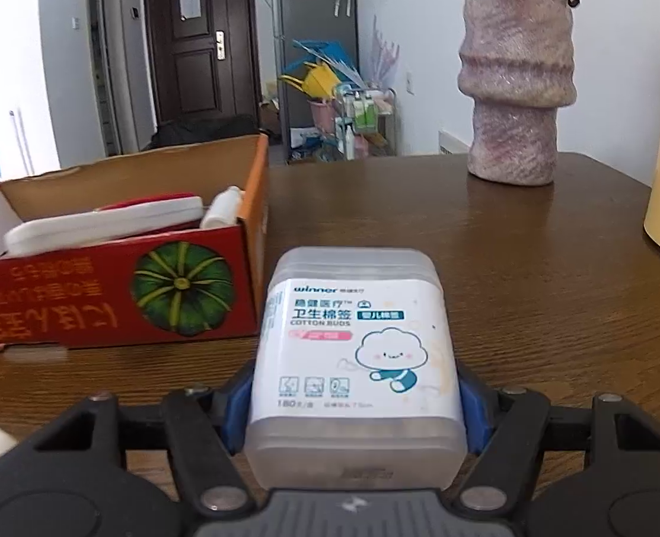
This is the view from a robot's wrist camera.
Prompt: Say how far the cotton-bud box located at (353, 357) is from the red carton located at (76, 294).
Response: about 0.184m

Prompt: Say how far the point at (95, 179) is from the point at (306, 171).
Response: about 0.247m

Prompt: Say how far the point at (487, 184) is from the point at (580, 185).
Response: about 0.121m

